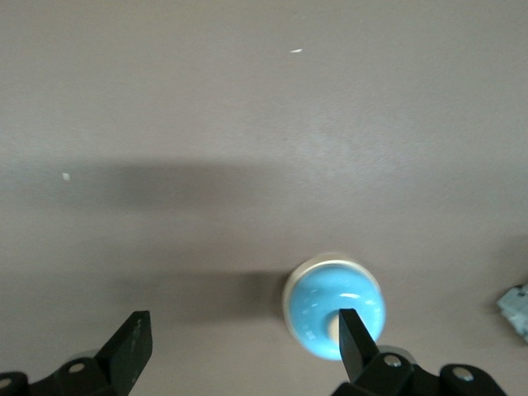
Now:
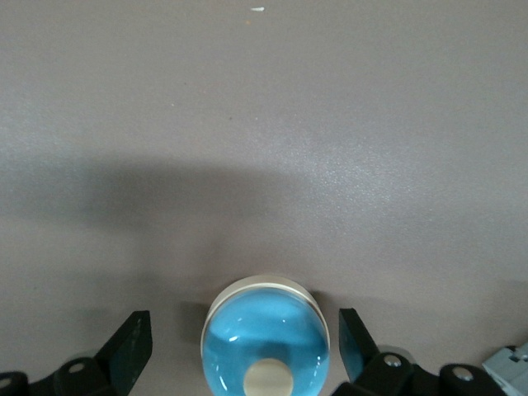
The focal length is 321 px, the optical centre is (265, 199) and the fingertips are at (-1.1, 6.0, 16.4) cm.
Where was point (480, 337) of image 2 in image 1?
[493, 281]
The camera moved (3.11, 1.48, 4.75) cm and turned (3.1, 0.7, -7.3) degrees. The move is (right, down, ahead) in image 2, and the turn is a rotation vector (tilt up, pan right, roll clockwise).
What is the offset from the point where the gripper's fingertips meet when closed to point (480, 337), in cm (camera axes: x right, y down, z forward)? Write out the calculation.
Same point in image 1: (493, 281)
Lens distortion: small
With the camera's turn undone = (493, 281) rotated by (-3.1, -0.7, 7.3) degrees = (478, 328)
Disparity in y = 328 - 337 = -9 px, too small to triangulate
Depth: about 17.0 cm
Right of the camera = (x - centre x) * depth / focal length = (480 - 265) * 17.0 / 321 = 11.4 cm
Down from the camera = (y - centre y) * depth / focal length = (337 - 199) * 17.0 / 321 = 7.3 cm
From the fingertips = (right, down, depth) - fingertips = (11.4, 7.3, 17.0) - (-1.1, 6.0, 16.4) = (12.5, 1.3, 0.6) cm
Would the fingertips close on that exact spot? no
